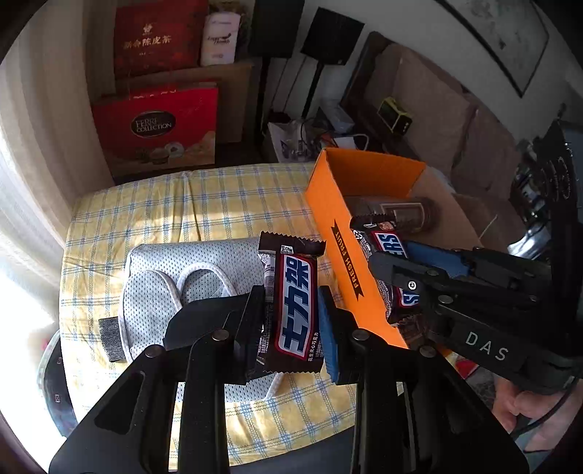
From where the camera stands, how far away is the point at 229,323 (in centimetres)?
8.5

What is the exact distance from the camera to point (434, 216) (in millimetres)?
333

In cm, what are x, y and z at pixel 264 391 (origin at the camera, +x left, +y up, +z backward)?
(2.4, -15.0, -17.6)

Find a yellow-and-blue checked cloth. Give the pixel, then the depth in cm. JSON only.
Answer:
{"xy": [200, 204], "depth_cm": 30.0}

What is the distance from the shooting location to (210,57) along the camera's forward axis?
1.407 ft

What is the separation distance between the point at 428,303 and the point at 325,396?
19.2 cm

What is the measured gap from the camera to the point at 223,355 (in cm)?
6.6

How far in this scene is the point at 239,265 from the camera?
244 millimetres

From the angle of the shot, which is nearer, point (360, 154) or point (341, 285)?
point (341, 285)

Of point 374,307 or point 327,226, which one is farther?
point 327,226

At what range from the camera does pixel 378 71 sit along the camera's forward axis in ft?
2.415

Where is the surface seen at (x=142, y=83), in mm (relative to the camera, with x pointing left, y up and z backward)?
(356, 367, -363)

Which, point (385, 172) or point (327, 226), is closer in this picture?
point (327, 226)

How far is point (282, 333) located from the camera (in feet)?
0.307

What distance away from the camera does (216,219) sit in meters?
0.295

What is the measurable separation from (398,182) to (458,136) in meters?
0.885

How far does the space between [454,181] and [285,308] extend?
1346 millimetres

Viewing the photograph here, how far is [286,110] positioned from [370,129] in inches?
16.22
